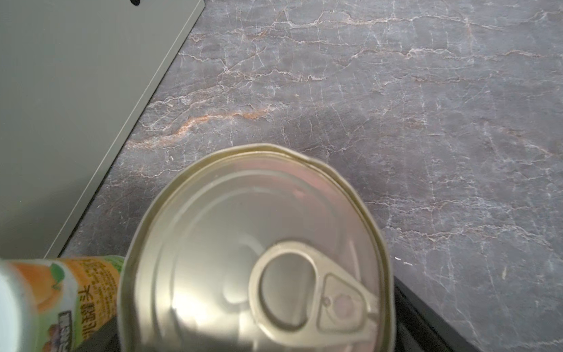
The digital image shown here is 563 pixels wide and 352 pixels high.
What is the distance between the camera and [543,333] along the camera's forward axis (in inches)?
5.71

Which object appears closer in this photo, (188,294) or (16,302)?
(188,294)

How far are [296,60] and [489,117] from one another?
0.168 meters

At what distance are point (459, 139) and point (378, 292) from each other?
0.570 ft

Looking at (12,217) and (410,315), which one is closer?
(410,315)

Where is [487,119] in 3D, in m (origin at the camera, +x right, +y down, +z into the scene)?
(0.166, -0.043, 0.184)

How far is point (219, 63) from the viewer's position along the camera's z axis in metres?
0.217

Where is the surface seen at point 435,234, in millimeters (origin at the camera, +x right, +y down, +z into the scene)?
(108, 38, 164)

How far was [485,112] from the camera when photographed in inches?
7.33

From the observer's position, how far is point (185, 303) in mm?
64

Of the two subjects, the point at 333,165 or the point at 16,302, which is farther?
the point at 333,165

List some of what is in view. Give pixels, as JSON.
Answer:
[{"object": "navy pull-tab can", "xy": [238, 235]}]

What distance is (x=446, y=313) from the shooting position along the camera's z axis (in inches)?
5.93

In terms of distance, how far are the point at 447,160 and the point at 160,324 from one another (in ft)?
0.665

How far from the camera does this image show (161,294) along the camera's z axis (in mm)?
65

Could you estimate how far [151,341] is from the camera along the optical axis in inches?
2.48

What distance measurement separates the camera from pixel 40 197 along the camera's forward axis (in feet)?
0.486

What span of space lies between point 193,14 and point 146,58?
7.9 cm
